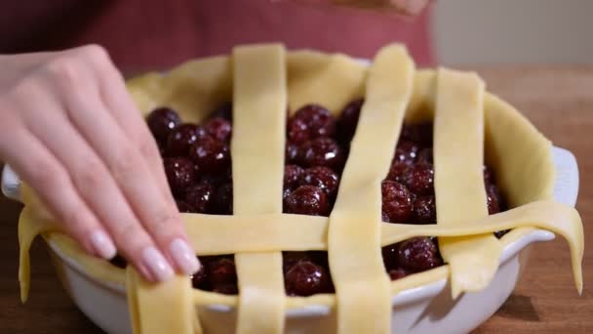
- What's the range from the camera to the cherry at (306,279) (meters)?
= 0.584
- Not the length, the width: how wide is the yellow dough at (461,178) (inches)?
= 1.0
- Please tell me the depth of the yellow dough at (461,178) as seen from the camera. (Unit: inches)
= 26.1
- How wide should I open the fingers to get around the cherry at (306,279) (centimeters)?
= 2.1
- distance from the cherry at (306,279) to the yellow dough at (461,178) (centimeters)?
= 12.1
